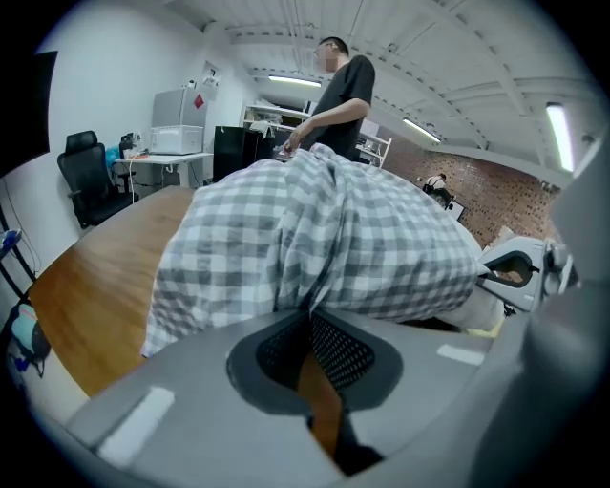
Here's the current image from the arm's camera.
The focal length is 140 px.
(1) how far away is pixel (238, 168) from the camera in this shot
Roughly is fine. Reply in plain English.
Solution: Depth: 4 feet.
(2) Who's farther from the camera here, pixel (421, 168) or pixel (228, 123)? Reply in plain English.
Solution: Farther: pixel (421, 168)
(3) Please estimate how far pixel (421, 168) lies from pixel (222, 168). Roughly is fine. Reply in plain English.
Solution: About 18 feet apart.
